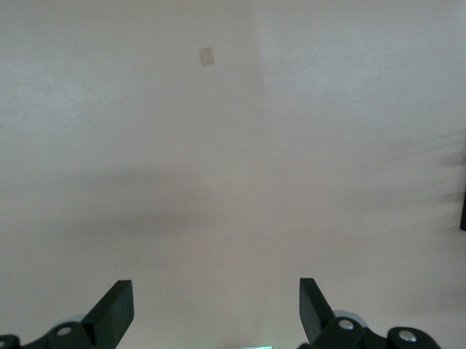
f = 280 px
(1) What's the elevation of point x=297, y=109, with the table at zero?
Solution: It's 0.0in up.
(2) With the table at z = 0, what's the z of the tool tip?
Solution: The tips are 15.9in up.
